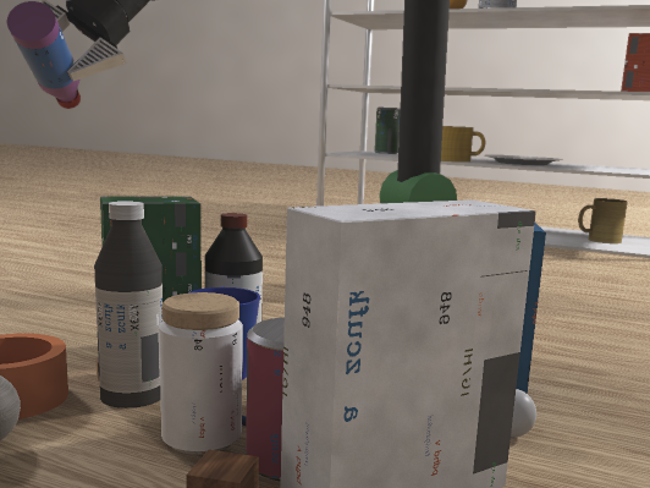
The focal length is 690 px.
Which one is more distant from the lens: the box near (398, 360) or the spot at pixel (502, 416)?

The spot at pixel (502, 416).

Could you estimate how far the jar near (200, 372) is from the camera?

52.5 centimeters.

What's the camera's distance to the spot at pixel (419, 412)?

44.6 centimeters.

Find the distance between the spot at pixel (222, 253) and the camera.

76.2 centimeters.

